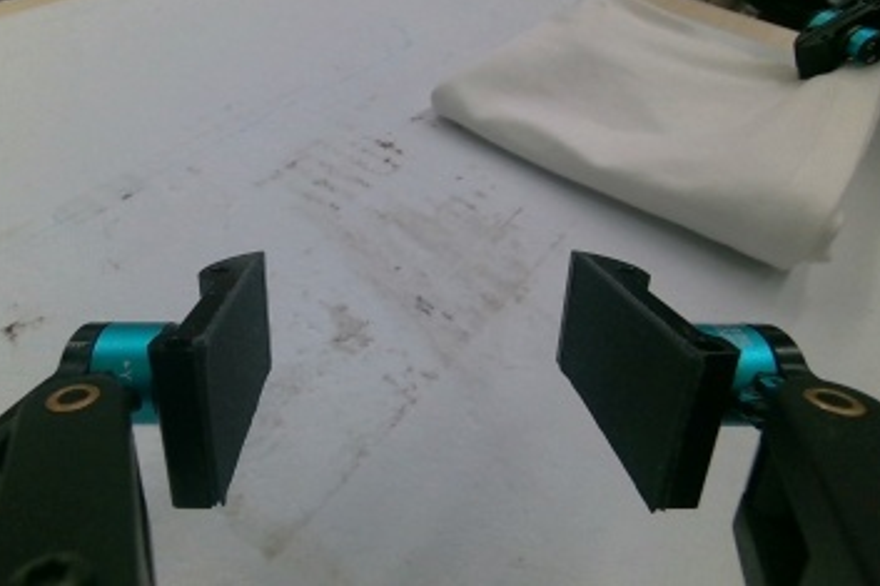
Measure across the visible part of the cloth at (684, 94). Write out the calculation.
True size ≈ 18.4 cm
Edges: (533, 29), (856, 168)
Size in the image = √((856 − 533)² + (168 − 29)²) = 352 px
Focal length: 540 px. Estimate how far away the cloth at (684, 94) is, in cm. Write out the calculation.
Distance = focal length × true size ÷ size in the image = 540 × 18.4 ÷ 352 = 28.2 cm
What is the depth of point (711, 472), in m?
0.169
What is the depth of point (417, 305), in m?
0.206
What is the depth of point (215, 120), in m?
0.280
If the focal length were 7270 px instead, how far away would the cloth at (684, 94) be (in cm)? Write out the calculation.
Distance = focal length × true size ÷ size in the image = 7270 × 18.4 ÷ 352 = 380.0 cm
